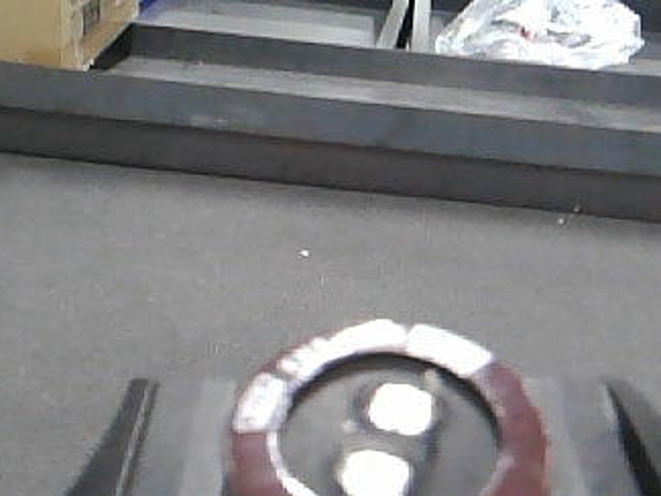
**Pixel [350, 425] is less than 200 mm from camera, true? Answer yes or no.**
Yes.

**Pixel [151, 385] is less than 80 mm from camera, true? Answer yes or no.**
No.

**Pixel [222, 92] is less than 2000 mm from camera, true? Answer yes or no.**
Yes.

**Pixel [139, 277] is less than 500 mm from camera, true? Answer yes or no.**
No.

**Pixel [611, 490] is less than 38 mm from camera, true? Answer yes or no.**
No.

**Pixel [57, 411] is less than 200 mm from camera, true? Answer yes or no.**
No.

